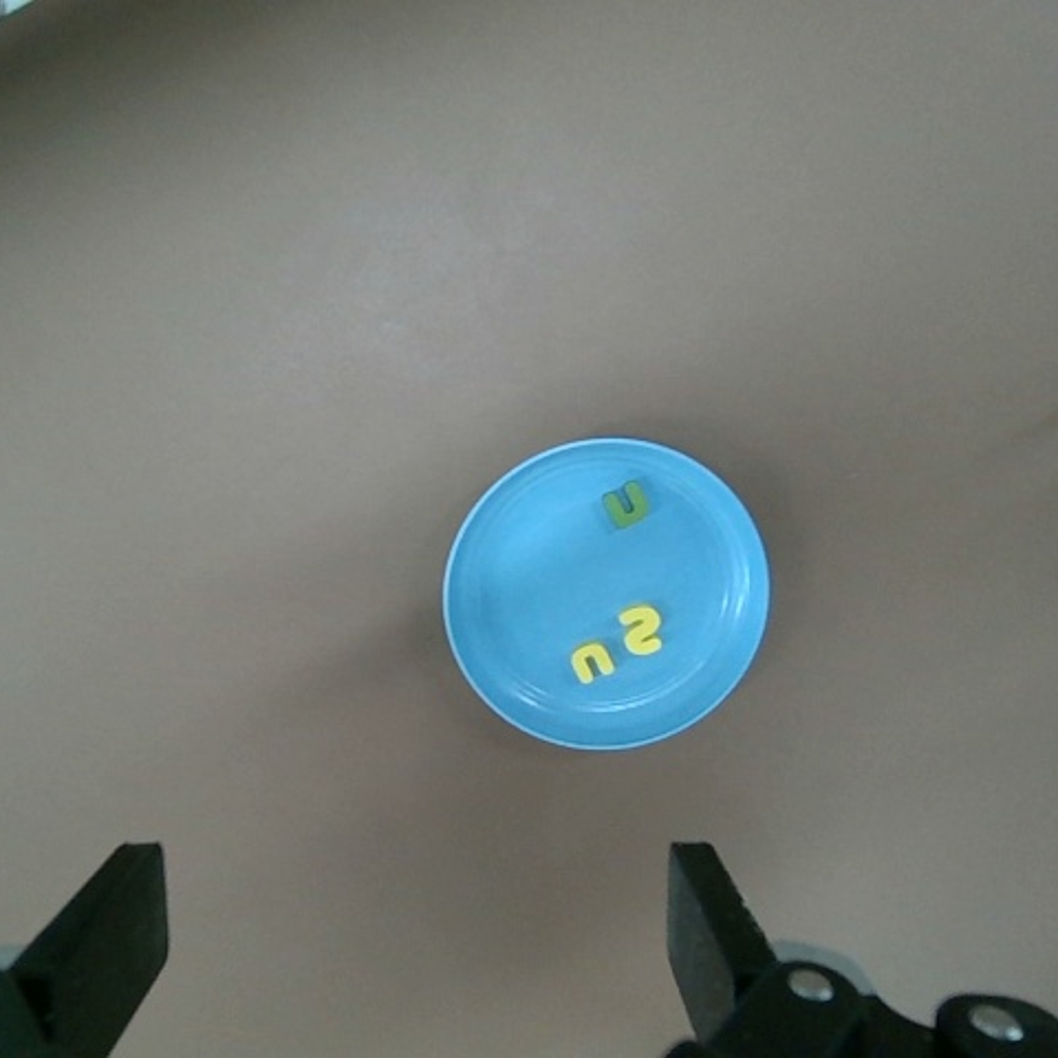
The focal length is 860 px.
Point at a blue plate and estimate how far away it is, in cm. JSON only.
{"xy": [607, 583], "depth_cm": 53.6}
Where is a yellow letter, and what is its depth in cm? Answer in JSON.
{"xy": [640, 618], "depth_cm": 53.5}
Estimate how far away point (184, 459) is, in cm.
52.8
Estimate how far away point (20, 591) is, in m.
0.55
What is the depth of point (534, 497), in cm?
52.3
